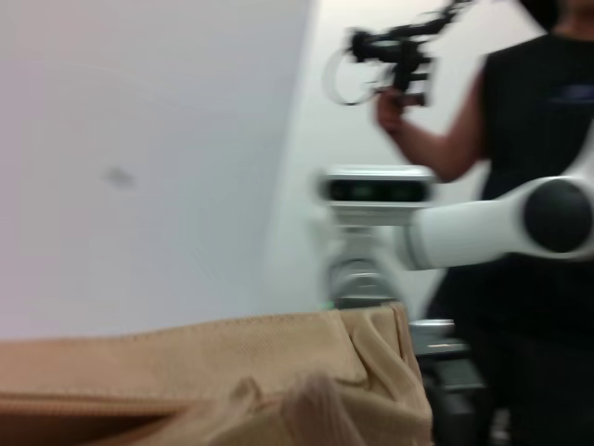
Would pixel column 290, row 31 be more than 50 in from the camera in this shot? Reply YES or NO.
NO
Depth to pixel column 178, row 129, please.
72.6 cm
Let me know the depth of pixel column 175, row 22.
71.7 cm
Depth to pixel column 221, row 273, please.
74.4 cm
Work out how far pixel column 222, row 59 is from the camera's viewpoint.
72.4 cm
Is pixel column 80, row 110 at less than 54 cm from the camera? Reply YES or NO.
NO
